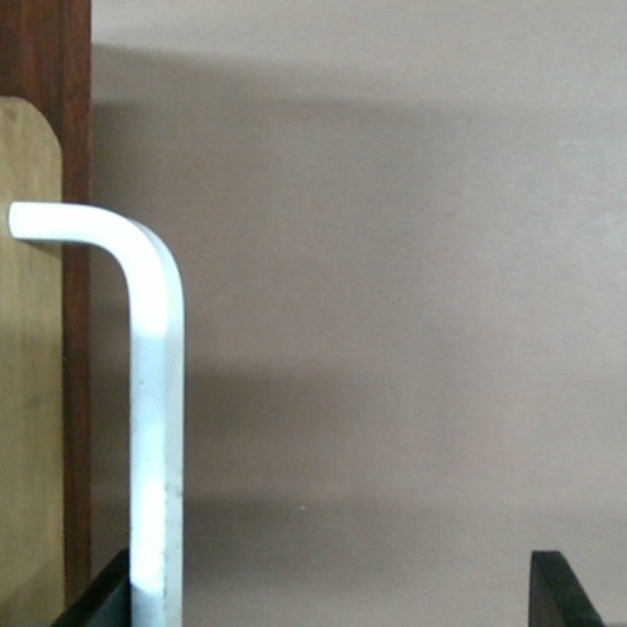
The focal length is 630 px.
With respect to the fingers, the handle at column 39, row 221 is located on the left.
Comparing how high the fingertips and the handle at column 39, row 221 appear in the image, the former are lower.
